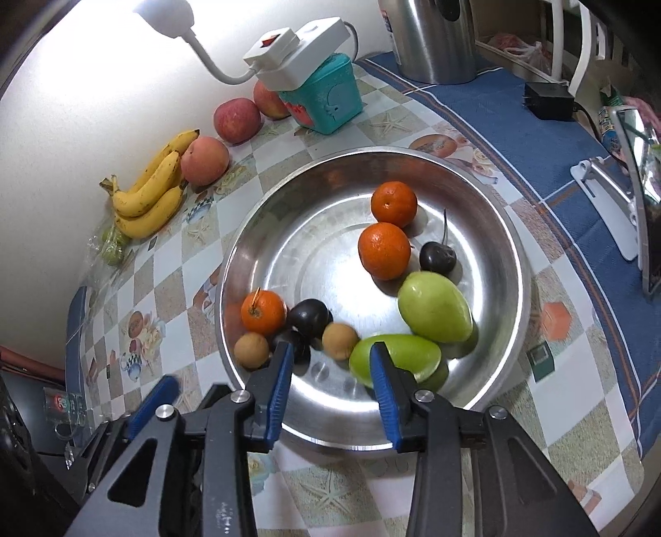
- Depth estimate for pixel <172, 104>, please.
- It's roughly 28.8 cm from the lens.
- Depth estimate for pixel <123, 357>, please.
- It's roughly 28.4 cm from the lens.
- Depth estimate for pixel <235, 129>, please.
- It's roughly 30.0 cm from the lens.
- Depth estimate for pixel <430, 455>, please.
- It's roughly 5.1 cm from the lens.
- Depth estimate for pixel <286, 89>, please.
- It's roughly 19.2 cm from the lens.
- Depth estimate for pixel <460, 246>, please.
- It's roughly 17.3 cm from the lens.
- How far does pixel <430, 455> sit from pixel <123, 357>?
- Around 42.1 cm, point to point.
